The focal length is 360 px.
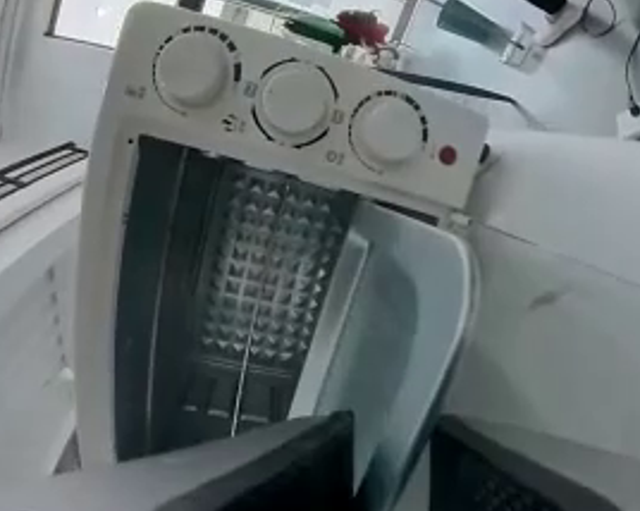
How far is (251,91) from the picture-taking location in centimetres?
20.9

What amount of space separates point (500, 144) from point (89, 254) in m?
0.310

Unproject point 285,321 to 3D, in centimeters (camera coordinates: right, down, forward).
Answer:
(-5.2, 9.6, 53.1)

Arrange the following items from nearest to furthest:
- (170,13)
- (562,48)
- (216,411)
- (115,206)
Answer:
1. (170,13)
2. (115,206)
3. (216,411)
4. (562,48)

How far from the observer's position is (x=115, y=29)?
146.51 inches

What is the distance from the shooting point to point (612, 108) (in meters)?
0.872

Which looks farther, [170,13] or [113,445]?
[113,445]

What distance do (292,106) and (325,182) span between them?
53 mm

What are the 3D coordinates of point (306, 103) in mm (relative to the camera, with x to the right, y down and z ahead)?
(-10, -88, 203)

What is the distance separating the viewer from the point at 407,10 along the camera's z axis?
3.680m

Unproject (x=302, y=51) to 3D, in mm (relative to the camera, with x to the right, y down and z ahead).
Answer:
(-14, -124, 205)

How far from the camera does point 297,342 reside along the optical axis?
1.775 feet

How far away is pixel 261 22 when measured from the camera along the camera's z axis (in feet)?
12.288

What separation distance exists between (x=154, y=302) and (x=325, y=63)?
0.238 meters

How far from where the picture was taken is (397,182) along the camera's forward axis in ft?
0.758

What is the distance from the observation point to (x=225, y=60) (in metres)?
0.197

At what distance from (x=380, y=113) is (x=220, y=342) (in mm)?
429

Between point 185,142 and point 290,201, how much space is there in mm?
263

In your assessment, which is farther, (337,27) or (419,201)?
(337,27)

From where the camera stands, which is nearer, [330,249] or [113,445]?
[113,445]

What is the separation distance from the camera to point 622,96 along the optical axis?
2.736ft

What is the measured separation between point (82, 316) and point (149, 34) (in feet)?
0.626

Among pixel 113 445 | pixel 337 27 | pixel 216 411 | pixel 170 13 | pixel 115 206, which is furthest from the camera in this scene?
pixel 337 27
